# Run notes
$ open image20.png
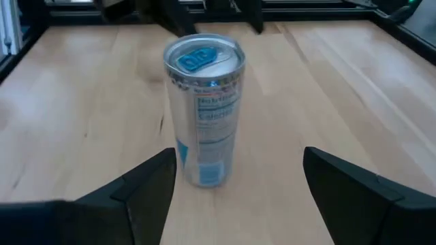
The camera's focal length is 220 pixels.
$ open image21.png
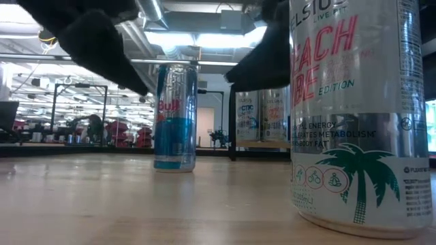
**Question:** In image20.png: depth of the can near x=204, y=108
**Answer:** 5.8 inches.

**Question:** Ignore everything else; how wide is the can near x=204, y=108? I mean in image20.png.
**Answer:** 2.0 inches.

